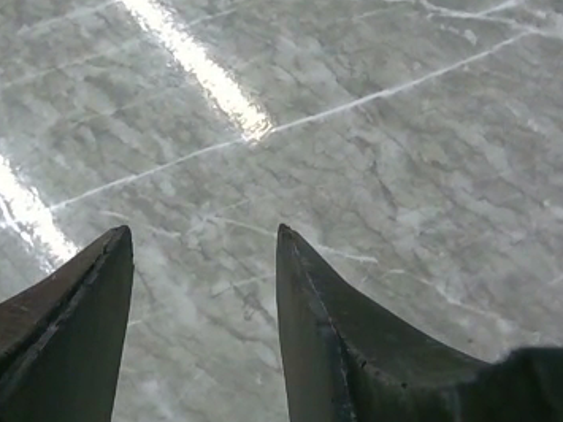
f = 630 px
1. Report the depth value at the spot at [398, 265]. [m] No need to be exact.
Around 0.34 m
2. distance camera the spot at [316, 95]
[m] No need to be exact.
Around 0.35 m
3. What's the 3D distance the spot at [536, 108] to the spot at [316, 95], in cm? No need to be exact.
Around 12 cm
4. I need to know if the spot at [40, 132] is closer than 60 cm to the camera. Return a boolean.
True
